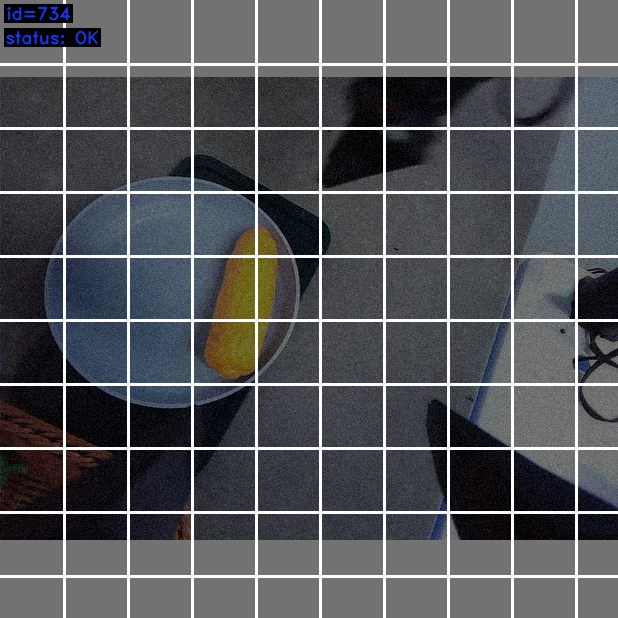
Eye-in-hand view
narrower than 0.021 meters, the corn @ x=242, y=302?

no

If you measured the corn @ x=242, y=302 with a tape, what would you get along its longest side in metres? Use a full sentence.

The longest visible dimension of the corn @ x=242, y=302 is 0.139 meters.

